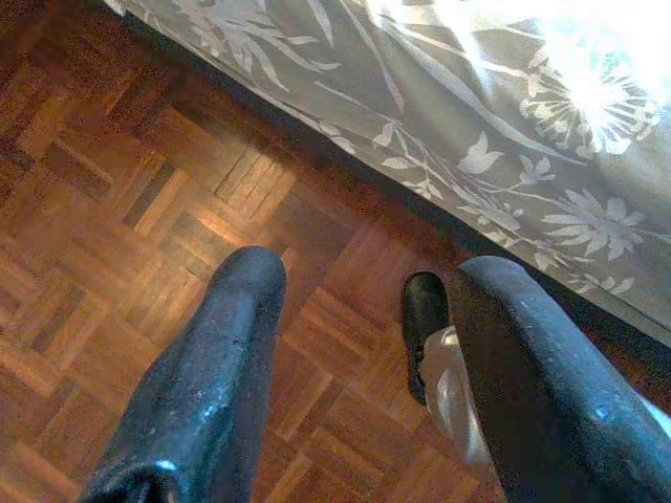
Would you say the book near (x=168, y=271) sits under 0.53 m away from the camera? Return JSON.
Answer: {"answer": null}
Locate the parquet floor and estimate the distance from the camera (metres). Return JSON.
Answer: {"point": [126, 210], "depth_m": 0.69}
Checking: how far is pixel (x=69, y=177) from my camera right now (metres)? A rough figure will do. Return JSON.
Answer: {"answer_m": 0.70}
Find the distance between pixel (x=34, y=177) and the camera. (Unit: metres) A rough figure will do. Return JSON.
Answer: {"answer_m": 0.70}
